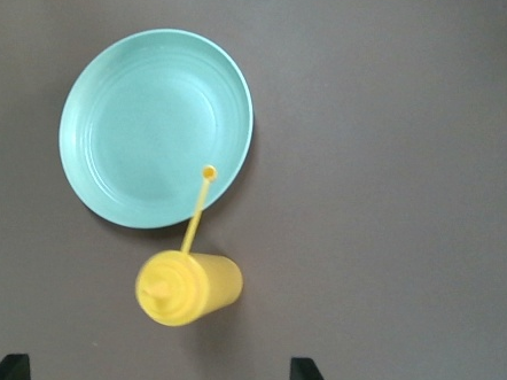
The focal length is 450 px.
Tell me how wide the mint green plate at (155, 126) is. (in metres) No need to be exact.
0.20 m
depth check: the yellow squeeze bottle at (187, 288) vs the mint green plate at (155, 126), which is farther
the mint green plate
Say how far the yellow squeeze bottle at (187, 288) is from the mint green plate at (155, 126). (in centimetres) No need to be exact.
22 cm
